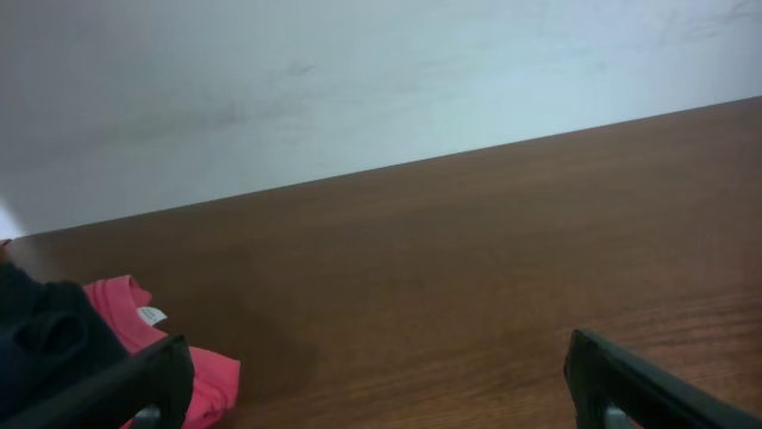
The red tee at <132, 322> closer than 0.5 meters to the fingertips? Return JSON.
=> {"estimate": true}
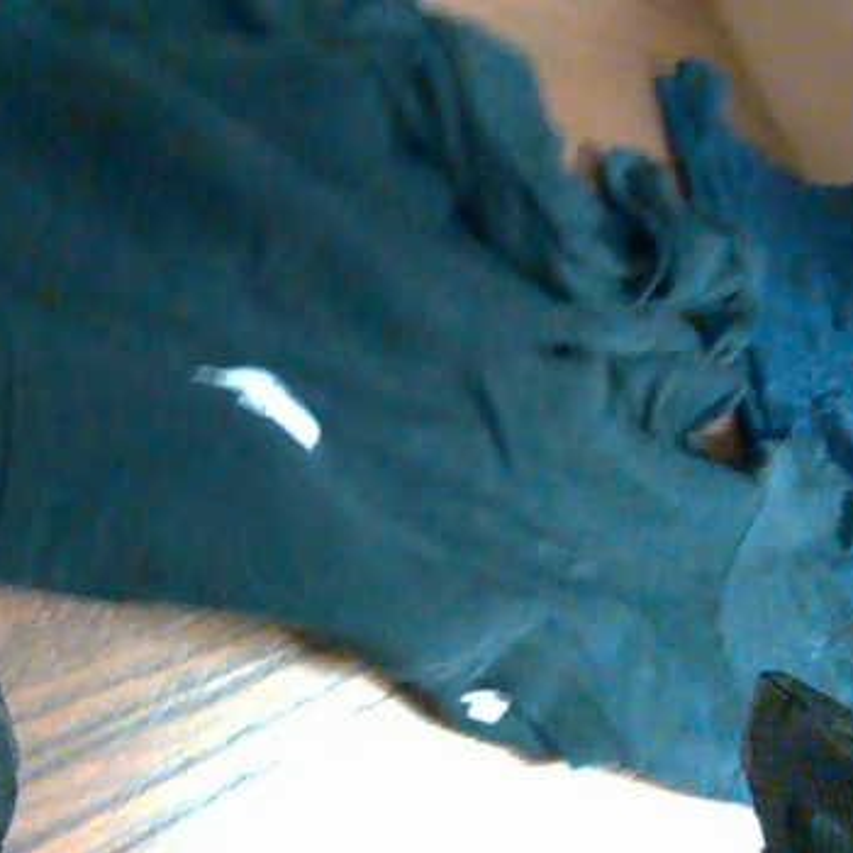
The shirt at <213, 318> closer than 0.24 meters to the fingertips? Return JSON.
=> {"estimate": true}
